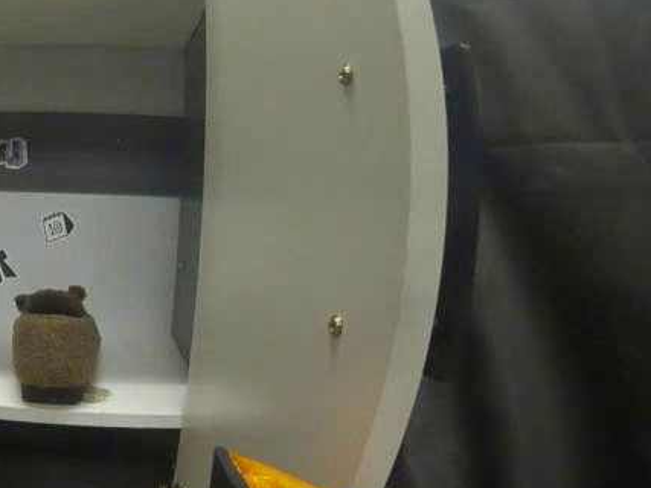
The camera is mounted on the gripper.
Query: Can you tell me which is farther away, the surface at 67,465 or the surface at 298,125?
Result: the surface at 67,465
Query: Can you tell me which is farther away, the surface at 481,89 or the surface at 134,206?
Result: the surface at 481,89
Query: Can you tell me which is farther away, the surface at 391,421 or the surface at 490,214?
Result: the surface at 490,214
Query: If you stretched a string from the surface at 391,421 straight to the surface at 134,206, how long would it be?
Result: 552 millimeters
